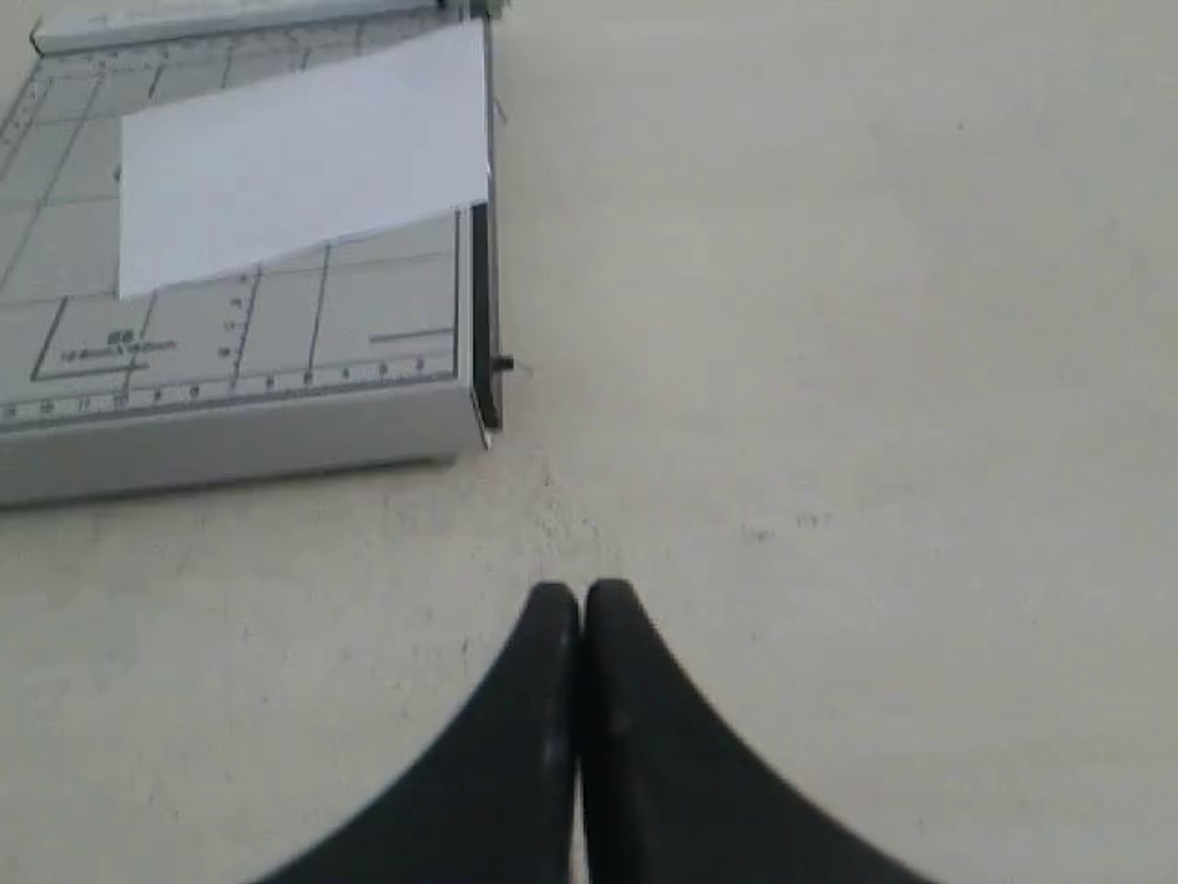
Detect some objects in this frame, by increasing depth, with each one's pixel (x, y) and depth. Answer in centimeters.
- gray paper cutter: [383, 348], 24.6 cm
- white paper sheet: [218, 185], 30.2 cm

